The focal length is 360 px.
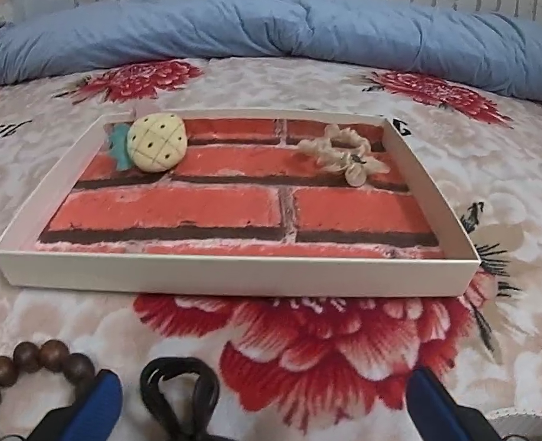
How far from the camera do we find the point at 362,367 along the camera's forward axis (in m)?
0.188

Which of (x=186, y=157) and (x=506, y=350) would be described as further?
(x=186, y=157)

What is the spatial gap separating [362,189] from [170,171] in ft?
0.591

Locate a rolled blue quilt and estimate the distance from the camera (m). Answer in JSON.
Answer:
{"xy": [297, 31], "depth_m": 0.702}

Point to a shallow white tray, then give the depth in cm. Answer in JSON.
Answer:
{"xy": [237, 275], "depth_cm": 21.1}

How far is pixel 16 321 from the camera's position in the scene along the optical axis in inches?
7.76

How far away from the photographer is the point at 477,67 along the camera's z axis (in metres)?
0.674

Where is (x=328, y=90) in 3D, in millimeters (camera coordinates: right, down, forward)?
(93, -212, 560)

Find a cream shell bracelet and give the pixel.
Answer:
(343, 153)

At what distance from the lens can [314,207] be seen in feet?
0.984

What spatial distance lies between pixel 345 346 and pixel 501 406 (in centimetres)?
10.6

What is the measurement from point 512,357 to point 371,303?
0.355ft

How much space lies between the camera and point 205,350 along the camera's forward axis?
0.194 meters

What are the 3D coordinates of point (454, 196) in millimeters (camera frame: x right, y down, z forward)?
(186, -28, 337)

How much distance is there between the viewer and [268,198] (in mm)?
307

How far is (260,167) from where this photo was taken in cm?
34.9

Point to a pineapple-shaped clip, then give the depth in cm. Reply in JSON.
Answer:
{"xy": [157, 148], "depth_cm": 31.5}

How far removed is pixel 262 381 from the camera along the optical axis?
17.9cm

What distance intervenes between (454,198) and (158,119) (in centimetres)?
29.8

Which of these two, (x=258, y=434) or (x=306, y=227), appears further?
(x=306, y=227)
